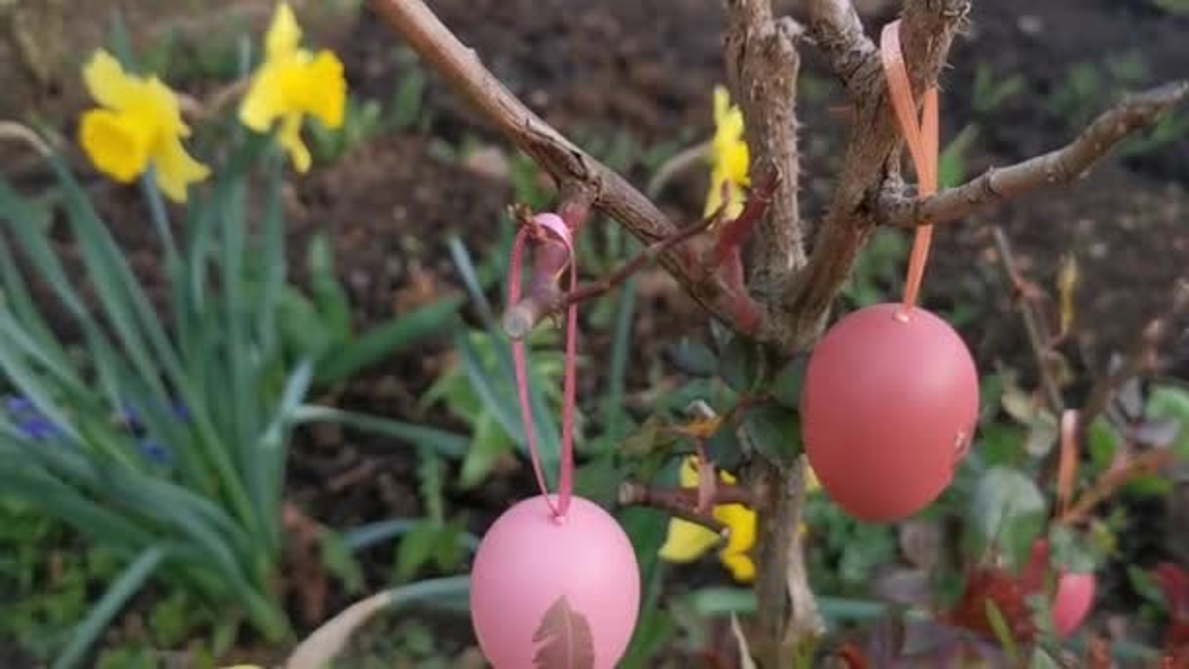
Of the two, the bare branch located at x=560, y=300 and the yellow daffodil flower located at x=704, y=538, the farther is the yellow daffodil flower.
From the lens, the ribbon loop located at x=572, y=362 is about 24.9 in away.
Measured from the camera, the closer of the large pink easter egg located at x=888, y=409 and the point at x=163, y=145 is the large pink easter egg located at x=888, y=409.
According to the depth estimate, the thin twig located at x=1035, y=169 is 23.4 in from the camera.
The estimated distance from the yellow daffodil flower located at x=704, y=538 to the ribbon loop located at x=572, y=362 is 9.9 in.
